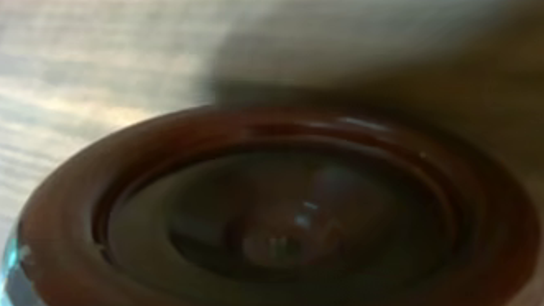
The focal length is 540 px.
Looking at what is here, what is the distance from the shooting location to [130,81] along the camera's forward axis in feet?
0.38

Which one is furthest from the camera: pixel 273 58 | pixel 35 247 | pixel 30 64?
pixel 30 64

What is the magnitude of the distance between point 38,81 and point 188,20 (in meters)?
0.05

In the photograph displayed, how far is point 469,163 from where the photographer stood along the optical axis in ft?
0.27

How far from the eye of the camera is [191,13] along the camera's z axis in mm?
99

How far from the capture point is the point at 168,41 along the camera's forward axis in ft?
0.34

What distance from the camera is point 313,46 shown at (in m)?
0.09

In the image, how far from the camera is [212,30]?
0.10 meters

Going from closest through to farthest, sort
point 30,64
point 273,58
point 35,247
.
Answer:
point 35,247
point 273,58
point 30,64

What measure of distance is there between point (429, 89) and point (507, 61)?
13 millimetres

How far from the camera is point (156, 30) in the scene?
0.10 metres

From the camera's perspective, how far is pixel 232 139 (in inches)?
3.62

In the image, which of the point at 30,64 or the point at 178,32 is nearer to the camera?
the point at 178,32

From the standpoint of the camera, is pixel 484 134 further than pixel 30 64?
No

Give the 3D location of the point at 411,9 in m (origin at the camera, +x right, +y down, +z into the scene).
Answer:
(0.022, -0.022, 0.082)

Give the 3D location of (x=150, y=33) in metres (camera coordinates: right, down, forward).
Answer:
(-0.024, -0.024, 0.106)

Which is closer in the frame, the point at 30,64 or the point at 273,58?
the point at 273,58

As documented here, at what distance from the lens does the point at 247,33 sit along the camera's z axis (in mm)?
96

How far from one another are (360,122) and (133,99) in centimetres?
5.2

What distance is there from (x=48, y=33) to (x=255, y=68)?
5.0 cm

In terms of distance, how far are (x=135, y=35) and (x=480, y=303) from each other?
80mm

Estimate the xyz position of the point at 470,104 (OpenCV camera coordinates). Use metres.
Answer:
(0.032, -0.008, 0.086)
